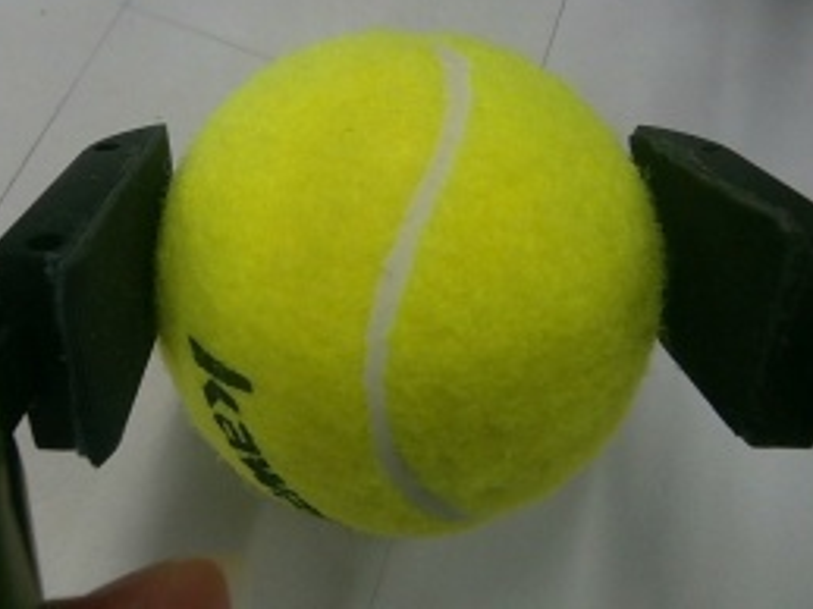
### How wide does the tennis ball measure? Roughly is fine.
That'd be about 59 millimeters.

